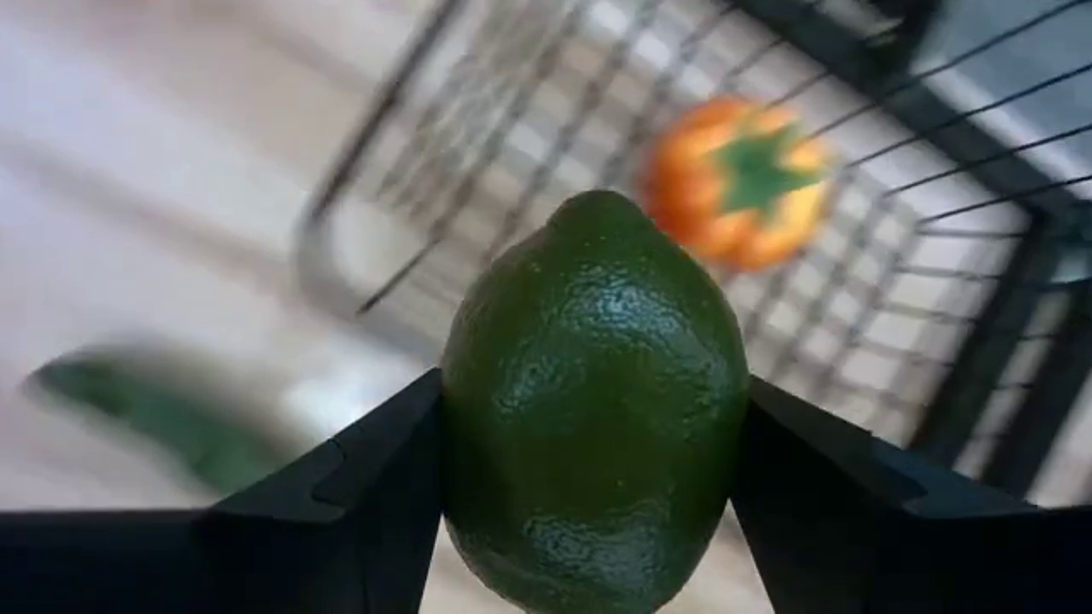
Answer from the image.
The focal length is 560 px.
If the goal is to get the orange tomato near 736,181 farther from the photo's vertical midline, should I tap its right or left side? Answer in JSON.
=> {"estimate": "left"}
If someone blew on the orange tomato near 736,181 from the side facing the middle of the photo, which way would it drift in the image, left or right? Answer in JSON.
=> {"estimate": "right"}
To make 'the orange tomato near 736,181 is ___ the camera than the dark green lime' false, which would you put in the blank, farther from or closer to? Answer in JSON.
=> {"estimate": "closer to"}
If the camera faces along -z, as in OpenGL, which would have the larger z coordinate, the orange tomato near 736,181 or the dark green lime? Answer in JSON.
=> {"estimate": "the dark green lime"}
